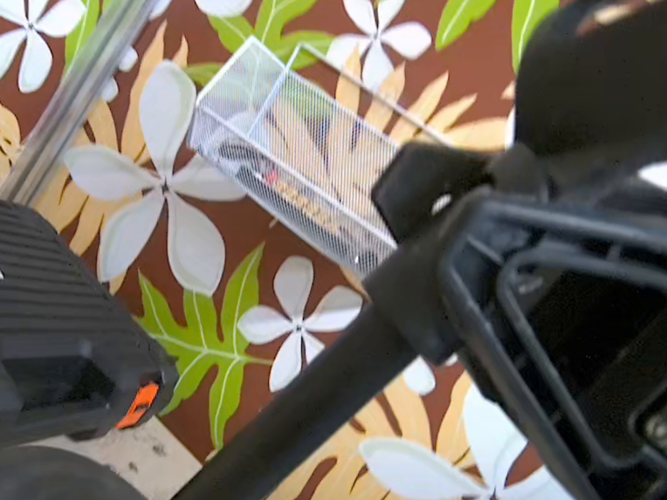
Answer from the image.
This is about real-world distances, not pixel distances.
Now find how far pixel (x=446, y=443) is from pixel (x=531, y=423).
That's roughly 55 cm.
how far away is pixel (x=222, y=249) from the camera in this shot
Roughly 71 cm.
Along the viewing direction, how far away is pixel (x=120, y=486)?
About 18 cm.
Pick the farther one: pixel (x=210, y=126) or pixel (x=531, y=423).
I think pixel (x=210, y=126).
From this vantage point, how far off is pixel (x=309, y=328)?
Its depth is about 68 cm.
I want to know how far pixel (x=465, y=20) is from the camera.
I'd say 67 cm.
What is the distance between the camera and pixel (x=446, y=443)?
Around 66 cm.
